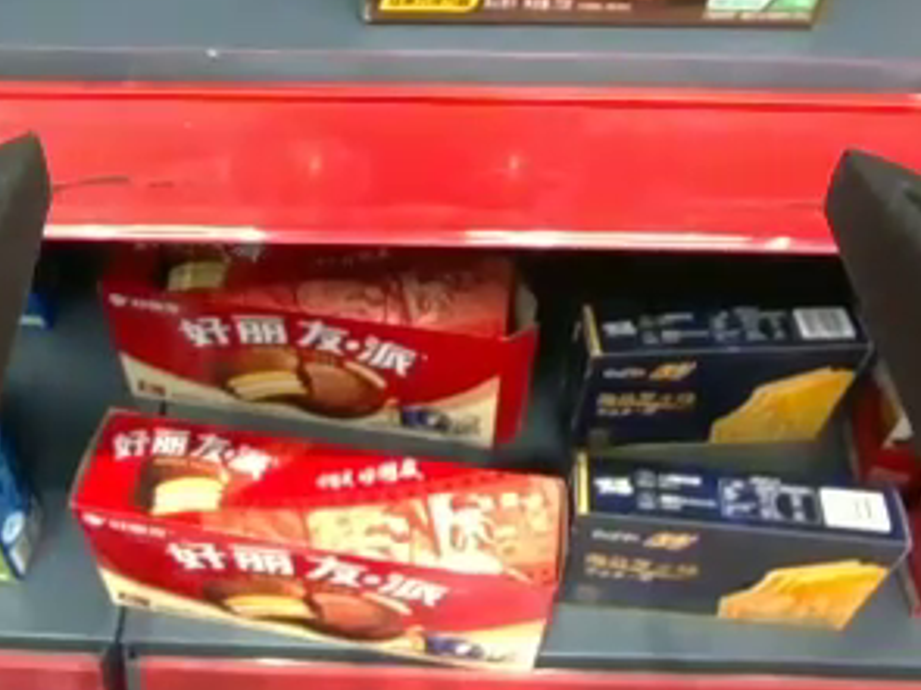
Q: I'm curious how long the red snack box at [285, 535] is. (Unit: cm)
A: about 23 cm
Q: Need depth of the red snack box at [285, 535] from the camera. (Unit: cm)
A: about 48 cm
